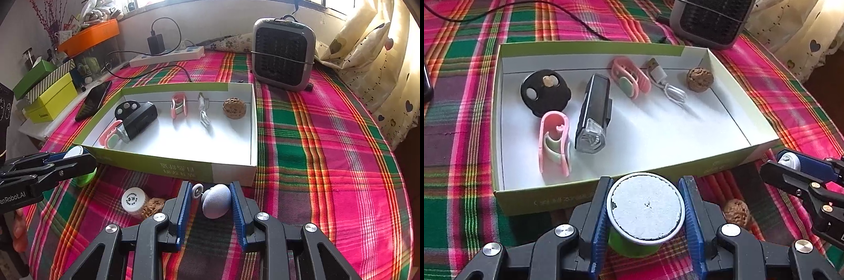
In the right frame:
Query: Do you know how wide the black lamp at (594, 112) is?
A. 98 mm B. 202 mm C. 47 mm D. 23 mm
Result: D
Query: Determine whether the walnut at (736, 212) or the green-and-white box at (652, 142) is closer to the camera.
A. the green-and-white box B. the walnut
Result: B
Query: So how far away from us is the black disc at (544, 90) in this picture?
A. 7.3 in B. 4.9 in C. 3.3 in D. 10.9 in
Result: A
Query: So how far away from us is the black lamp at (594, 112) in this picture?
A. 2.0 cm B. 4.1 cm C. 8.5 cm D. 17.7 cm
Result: D
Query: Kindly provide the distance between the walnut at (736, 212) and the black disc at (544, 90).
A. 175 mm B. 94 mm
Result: A
